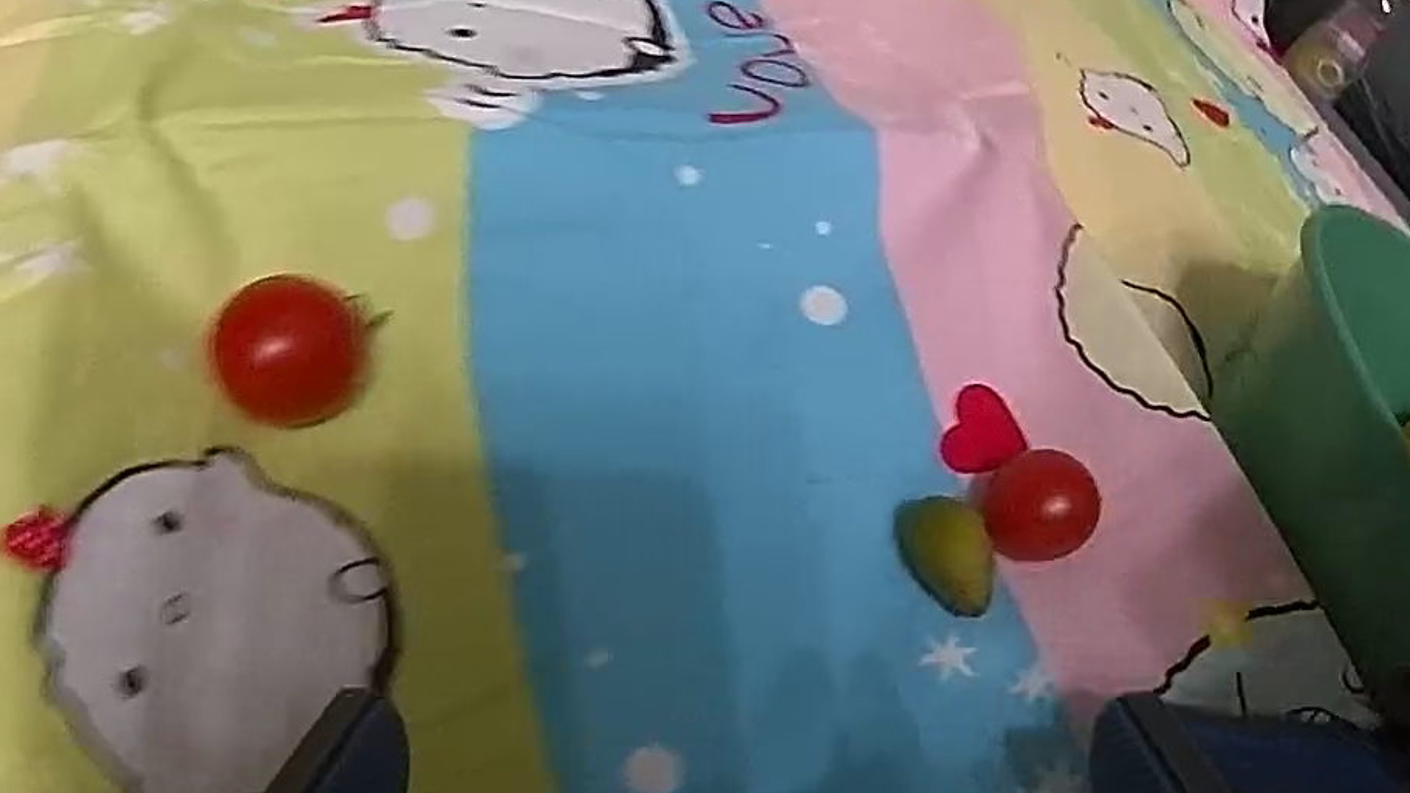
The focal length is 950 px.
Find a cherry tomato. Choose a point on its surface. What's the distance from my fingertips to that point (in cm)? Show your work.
Where the fingertips would meet: pixel (758, 694), depth ≈ 13.1 cm
Cherry tomato: pixel (1045, 499), depth ≈ 22.3 cm
Forward = object depth − fingertip depth = 22.3 − 13.1 = 9.2 cm
Right of the fingertips ≈ 6.9 cm
Down from the fingertips ≈ -2.2 cm
Straight-line distance = √(forward² + right² + down²) = √(9.2² + 6.9² + (-2.2)²) = 11.7 cm
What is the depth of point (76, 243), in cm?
15.5
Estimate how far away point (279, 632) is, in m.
0.157
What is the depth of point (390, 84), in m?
0.215
